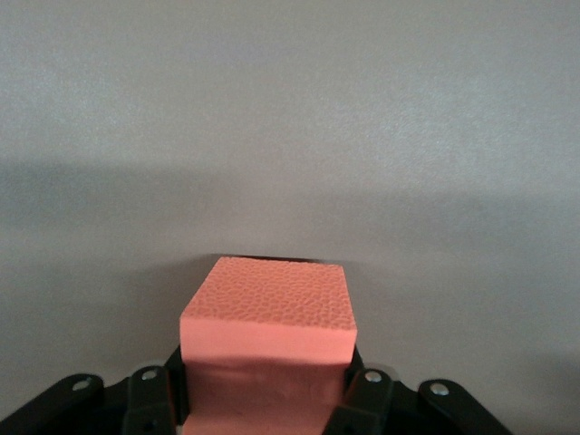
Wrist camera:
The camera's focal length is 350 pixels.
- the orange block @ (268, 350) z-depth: 0.121 m
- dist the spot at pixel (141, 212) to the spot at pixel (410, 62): 0.154 m
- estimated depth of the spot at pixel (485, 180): 0.189 m
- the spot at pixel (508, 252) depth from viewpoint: 0.198 m
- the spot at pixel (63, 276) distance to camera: 0.177 m
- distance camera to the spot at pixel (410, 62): 0.174 m
